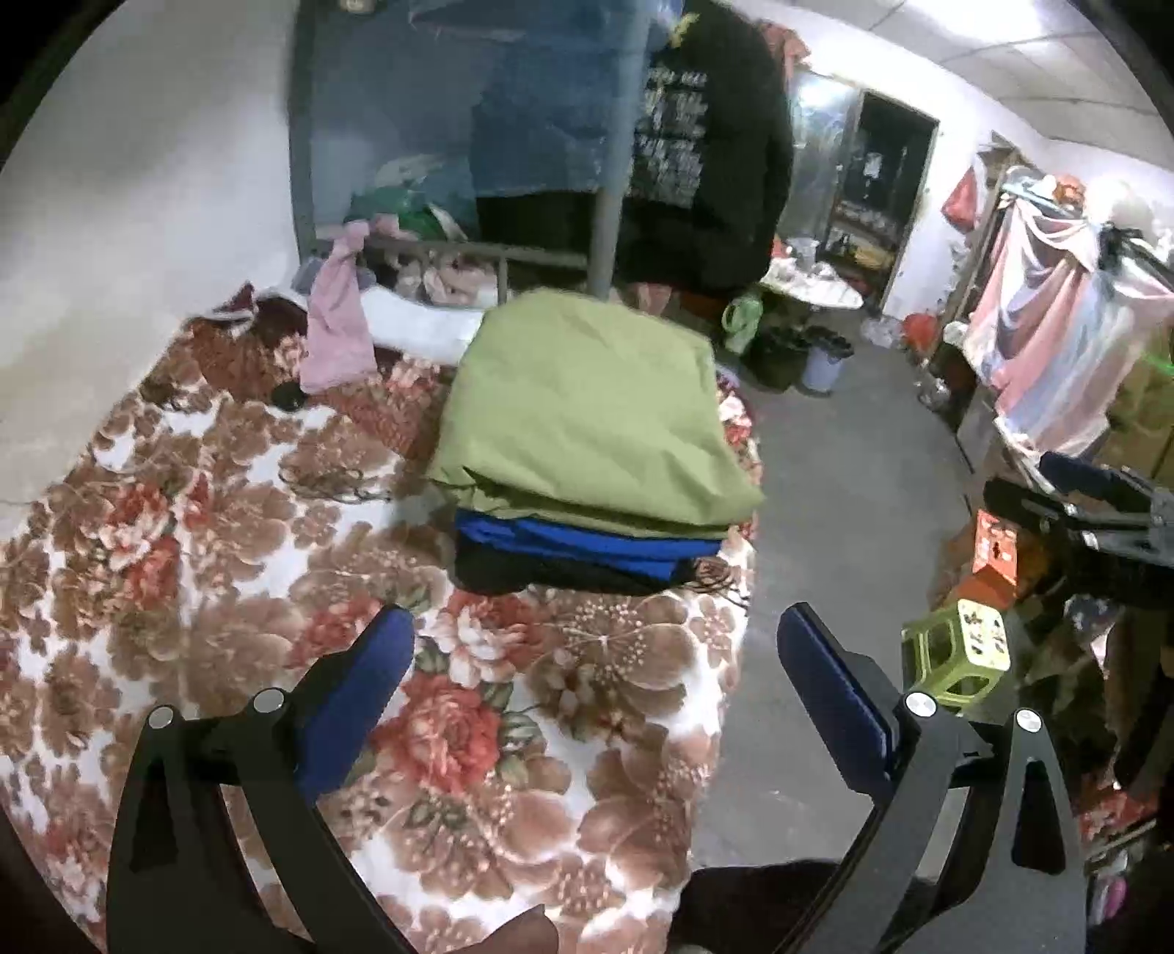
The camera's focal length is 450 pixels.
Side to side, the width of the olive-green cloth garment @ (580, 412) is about two hundred eighty-six millimetres.
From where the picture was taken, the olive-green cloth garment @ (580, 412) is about four hundred thirty-four millimetres away.
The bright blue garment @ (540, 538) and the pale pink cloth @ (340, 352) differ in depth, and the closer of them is the bright blue garment.
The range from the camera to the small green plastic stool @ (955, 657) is eight hundred thirty-six millimetres.
